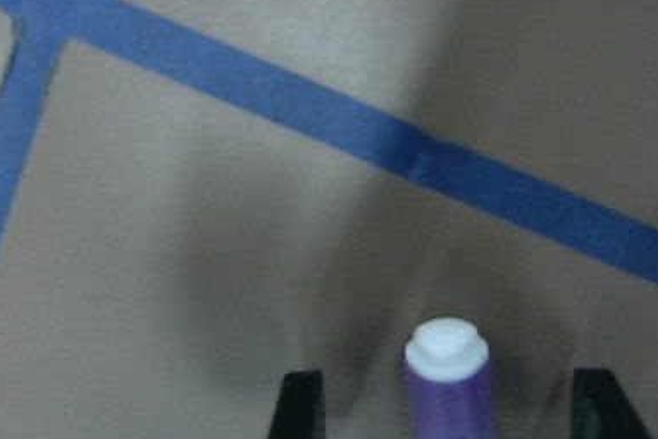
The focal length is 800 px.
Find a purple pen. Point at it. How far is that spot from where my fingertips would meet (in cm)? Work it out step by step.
Where the fingertips would meet: at (447, 415), depth ~ 16.0 cm
Purple pen: at (446, 365), depth ~ 14.3 cm
Forward = object depth - fingertip depth = 14.3 - 16.0 = -1.7 cm
Right of the fingertips ~ -0.1 cm
Down from the fingertips ~ -1.5 cm
Straight-line distance = sqrt(forward**2 + right**2 + down**2) = sqrt((-1.7)**2 + (-0.1)**2 + (-1.5)**2) = 2.3 cm
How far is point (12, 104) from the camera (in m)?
0.144
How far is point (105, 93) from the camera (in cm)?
14.3
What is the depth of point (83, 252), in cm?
15.1
